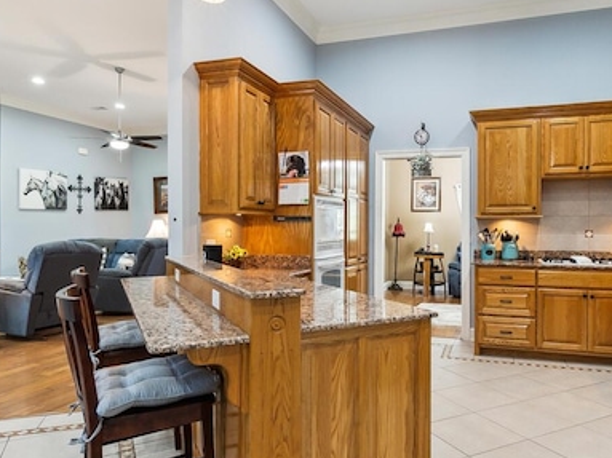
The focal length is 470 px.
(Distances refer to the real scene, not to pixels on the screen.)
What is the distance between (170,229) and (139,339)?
4.14 feet

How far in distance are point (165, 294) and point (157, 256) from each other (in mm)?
3907

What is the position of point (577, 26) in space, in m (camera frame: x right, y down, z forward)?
(2.91, -2.17, 4.84)

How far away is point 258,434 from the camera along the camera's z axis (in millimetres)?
1559

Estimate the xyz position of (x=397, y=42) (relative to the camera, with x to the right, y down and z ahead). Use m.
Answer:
(1.10, -2.24, 5.57)

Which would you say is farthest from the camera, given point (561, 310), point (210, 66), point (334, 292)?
point (561, 310)

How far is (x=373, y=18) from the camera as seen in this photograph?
5542mm

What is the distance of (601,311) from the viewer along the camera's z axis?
4.12 meters

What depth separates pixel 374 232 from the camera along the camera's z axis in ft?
18.8

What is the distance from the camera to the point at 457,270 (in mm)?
7772

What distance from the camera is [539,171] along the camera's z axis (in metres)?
4.60

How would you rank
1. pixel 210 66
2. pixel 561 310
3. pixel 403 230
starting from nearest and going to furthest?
pixel 210 66
pixel 561 310
pixel 403 230

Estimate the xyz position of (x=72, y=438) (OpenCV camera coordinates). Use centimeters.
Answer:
(-138, 125, 297)

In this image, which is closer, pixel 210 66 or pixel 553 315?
pixel 210 66

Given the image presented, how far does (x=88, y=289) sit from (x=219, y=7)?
8.85 feet

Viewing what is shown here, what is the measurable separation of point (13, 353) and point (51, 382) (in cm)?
123

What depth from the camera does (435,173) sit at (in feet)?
30.5

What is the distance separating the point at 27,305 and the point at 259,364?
475cm

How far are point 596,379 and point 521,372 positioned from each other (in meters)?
0.59

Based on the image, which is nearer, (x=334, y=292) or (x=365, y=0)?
(x=334, y=292)

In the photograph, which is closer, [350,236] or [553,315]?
[553,315]

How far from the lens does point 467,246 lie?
5.19 metres

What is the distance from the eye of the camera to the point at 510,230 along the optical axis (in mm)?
5002
